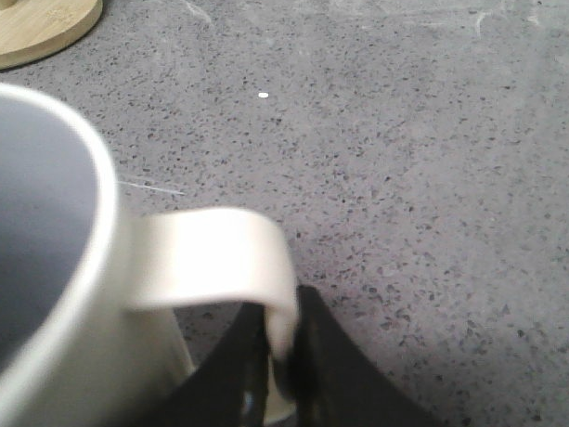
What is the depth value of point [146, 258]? 76 millimetres
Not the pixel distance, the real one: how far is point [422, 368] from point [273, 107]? 144 millimetres
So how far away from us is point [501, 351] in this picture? 149 millimetres
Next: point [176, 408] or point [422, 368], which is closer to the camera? point [176, 408]
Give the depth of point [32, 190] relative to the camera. 119 millimetres
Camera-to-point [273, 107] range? 234 millimetres
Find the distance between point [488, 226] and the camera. 180 millimetres
